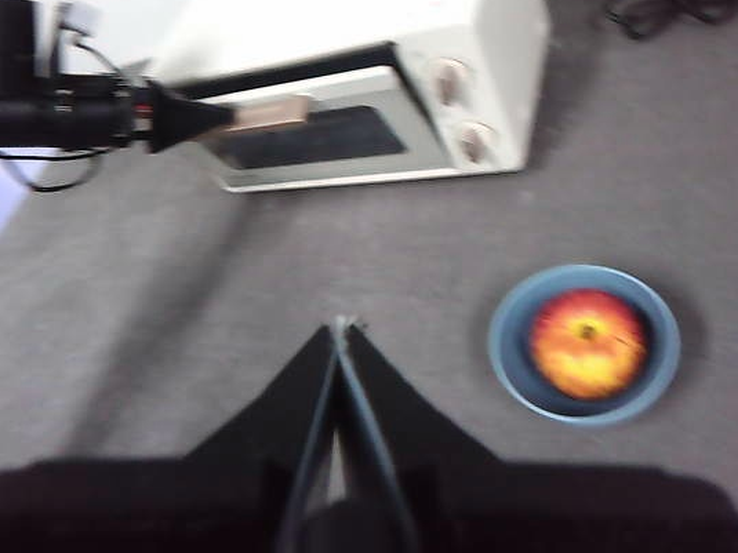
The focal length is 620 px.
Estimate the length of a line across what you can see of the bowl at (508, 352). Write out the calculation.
Real size ≈ 12.7 cm
Opposite edges: (487, 346), (680, 346)
Apparent size = 680 - 487 = 193 px
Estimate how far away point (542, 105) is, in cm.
65.7
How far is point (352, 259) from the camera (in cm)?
64.3
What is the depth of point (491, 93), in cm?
51.8
